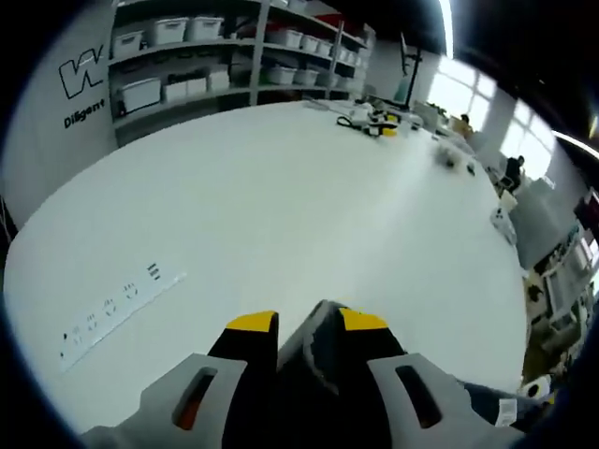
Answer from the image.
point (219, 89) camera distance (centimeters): 163
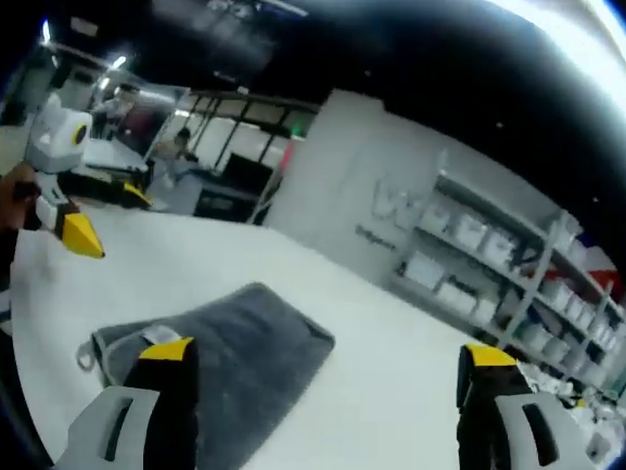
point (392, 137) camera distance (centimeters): 264
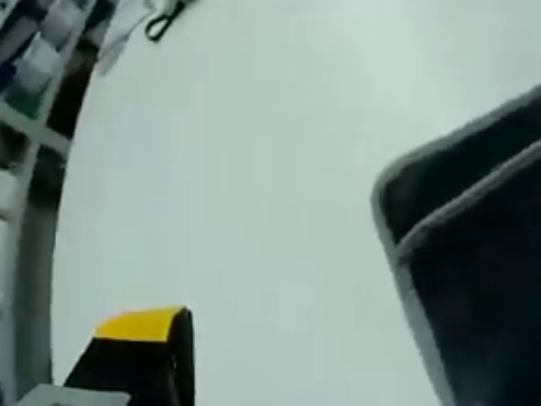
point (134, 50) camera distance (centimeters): 82
